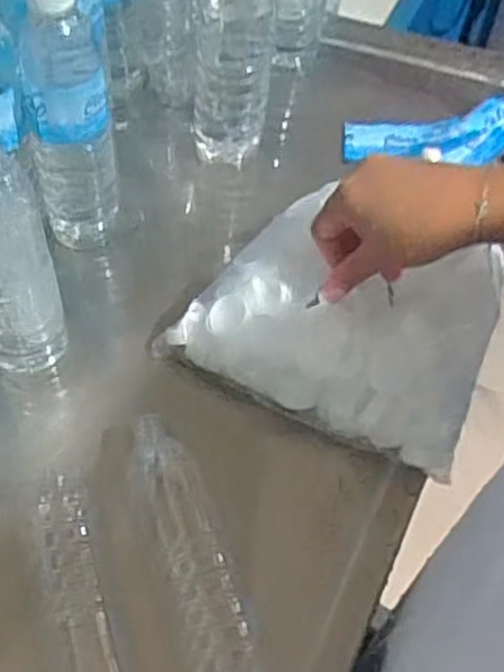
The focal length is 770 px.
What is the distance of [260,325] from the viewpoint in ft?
1.854

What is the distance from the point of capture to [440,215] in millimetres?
497

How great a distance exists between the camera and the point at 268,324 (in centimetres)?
56.5

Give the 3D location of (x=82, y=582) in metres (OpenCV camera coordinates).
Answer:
(-0.100, 0.146, 0.431)

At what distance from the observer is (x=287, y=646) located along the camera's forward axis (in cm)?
47.6

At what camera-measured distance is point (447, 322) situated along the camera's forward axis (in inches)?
21.65

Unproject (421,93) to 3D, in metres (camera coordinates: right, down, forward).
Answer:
(0.157, -0.225, 0.808)

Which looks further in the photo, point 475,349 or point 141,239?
point 141,239

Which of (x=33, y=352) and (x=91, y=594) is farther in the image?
(x=33, y=352)

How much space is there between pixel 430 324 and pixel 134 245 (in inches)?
10.69

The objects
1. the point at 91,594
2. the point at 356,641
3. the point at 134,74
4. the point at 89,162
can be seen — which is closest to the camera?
the point at 91,594

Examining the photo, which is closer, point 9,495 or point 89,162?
point 9,495

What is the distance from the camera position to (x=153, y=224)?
0.691 metres

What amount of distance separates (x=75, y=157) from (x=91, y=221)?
0.063 m

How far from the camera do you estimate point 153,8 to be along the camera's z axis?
0.745 metres

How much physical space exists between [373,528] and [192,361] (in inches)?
7.17

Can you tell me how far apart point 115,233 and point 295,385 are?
22.9cm

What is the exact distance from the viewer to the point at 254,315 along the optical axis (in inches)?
22.42

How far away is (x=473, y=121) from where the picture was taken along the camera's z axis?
76.2cm

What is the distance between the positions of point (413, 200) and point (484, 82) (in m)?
0.371

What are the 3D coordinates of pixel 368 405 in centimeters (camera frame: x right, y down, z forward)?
(7.8, 4.9, 53.6)

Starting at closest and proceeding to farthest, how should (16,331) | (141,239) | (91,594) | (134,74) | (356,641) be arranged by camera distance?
(91,594), (356,641), (16,331), (141,239), (134,74)

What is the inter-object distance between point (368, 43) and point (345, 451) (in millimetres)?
463
